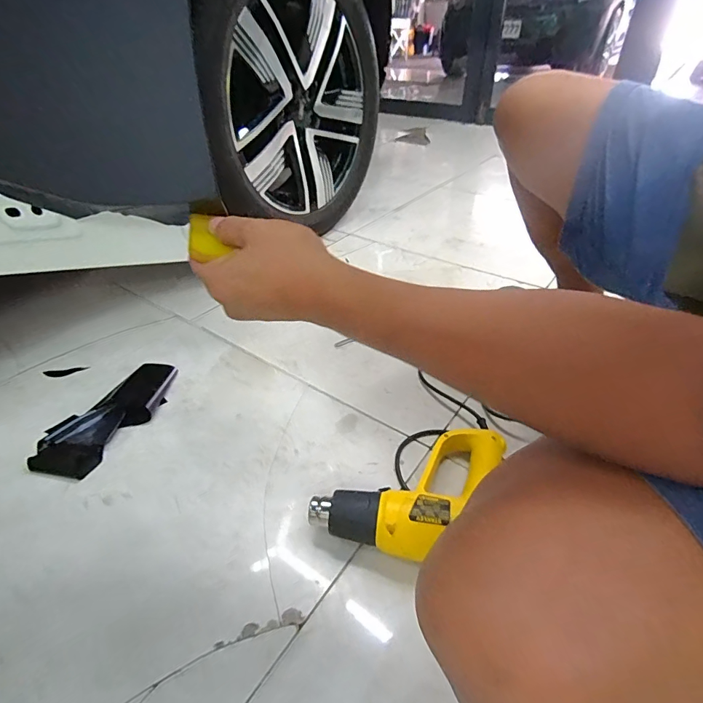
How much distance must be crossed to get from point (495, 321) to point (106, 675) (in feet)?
1.694

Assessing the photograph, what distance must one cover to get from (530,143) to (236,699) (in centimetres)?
73.0

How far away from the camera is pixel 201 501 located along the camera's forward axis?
22.56 inches

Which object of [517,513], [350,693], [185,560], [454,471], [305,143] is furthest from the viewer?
[305,143]

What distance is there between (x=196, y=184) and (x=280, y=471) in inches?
16.32

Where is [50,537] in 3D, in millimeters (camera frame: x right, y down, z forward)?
(-390, 241, 538)

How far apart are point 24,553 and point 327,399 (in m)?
0.454

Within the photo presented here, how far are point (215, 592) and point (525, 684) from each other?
39.6 centimetres

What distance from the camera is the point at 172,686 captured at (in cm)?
41.4

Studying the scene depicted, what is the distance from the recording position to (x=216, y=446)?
649 millimetres

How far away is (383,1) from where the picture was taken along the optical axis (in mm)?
1137

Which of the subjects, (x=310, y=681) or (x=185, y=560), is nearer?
(x=310, y=681)

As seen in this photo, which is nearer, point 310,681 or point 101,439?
point 310,681

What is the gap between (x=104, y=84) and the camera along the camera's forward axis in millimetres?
403

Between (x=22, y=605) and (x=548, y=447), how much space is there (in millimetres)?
586

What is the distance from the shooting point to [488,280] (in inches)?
40.68

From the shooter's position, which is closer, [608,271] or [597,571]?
[597,571]

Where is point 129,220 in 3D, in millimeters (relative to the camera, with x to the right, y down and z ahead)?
(-185, -110, 344)

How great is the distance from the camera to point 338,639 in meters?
0.442

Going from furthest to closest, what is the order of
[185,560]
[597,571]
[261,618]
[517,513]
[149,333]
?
[149,333]
[185,560]
[261,618]
[517,513]
[597,571]

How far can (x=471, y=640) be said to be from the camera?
0.208 m

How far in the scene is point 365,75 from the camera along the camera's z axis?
1.193 m

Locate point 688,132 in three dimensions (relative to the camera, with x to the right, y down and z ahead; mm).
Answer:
(359, -234, 437)
